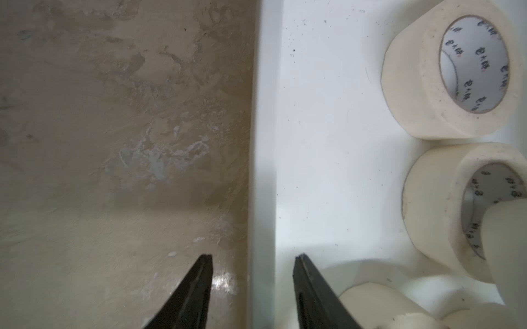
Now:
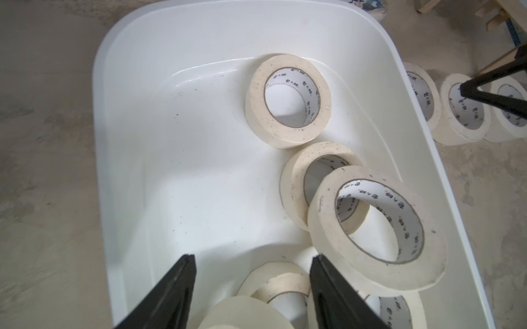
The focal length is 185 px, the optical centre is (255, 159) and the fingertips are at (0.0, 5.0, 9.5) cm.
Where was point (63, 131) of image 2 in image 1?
[61, 30]
